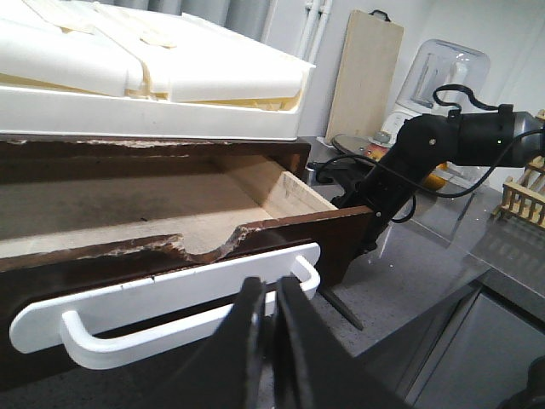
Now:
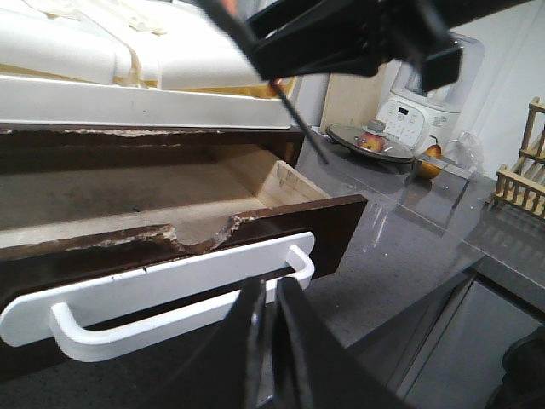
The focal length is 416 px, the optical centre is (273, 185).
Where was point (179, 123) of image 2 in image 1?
[187, 135]
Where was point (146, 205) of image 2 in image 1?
[154, 215]
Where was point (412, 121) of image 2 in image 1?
hidden
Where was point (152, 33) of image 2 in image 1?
[163, 47]
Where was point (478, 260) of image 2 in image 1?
[484, 272]
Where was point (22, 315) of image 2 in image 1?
[33, 322]
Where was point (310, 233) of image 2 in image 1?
[315, 244]
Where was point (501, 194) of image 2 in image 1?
[507, 206]
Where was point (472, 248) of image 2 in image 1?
[477, 260]
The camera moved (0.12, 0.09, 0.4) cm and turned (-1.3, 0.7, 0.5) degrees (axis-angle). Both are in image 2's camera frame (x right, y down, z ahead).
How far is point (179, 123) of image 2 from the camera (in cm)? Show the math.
Same point in image 1: (187, 135)
Lens distortion: small
Without the rotation = (187, 135) rotated by (1.3, -0.7, -0.5) degrees = (181, 126)
Disparity in y = 126 - 123 = 3 px, too small to triangulate
Depth: about 32.0 cm
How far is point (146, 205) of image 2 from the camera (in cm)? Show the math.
Same point in image 1: (154, 215)
Lens distortion: small
Without the rotation = (154, 215) rotated by (1.3, -0.7, -0.5) degrees = (149, 207)
Disparity in x = 149 - 146 = 3 px, too small to triangulate
Depth: about 37.1 cm
